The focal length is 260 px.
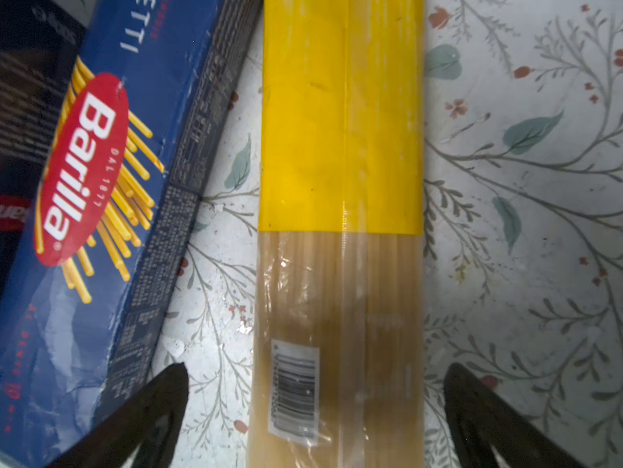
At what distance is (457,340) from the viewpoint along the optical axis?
135 mm

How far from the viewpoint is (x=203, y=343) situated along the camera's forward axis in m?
0.150

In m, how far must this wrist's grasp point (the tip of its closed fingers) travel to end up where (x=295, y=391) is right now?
0.029

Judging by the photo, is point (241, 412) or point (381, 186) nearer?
point (381, 186)

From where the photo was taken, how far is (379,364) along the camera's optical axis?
0.117 m

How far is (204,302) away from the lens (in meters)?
0.151

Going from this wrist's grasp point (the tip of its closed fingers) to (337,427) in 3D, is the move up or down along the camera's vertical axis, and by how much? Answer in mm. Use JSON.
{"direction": "down", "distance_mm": 30}

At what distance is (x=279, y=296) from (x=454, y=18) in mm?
170

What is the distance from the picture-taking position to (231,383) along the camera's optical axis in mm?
147

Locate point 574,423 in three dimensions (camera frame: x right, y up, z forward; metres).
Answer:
(0.127, -0.085, 0.126)

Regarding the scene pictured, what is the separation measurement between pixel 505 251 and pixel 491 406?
0.086 meters

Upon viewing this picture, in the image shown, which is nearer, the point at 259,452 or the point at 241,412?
the point at 259,452

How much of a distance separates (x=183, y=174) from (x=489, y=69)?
169 millimetres

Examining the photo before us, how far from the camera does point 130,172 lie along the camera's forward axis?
0.120 metres

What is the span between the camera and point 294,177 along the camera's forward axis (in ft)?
0.399

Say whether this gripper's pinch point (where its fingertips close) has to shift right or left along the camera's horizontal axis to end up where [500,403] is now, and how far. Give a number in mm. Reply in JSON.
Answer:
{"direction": "right", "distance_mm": 53}

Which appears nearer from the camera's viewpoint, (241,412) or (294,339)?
(294,339)

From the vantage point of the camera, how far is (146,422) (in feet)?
0.234

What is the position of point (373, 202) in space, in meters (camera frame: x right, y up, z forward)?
(0.028, 0.014, 0.119)

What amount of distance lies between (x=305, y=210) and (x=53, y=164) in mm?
115

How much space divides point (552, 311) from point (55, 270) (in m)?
0.233

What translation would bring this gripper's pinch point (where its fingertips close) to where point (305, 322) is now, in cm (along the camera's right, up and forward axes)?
(-0.3, 1.1, 2.4)

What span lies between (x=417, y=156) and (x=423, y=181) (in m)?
0.022

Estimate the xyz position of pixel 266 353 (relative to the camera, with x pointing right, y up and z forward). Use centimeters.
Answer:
(-2.1, -5.2, 12.4)

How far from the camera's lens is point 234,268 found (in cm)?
15.0
